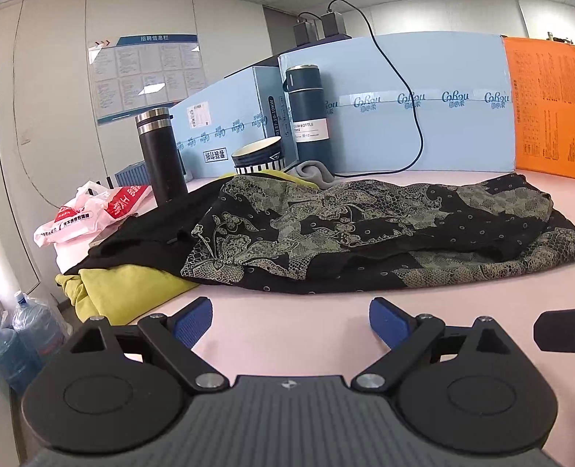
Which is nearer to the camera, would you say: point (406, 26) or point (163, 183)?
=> point (163, 183)
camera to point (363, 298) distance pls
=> 17.6 cm
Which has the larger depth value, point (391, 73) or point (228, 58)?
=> point (228, 58)
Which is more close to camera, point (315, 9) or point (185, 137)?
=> point (185, 137)
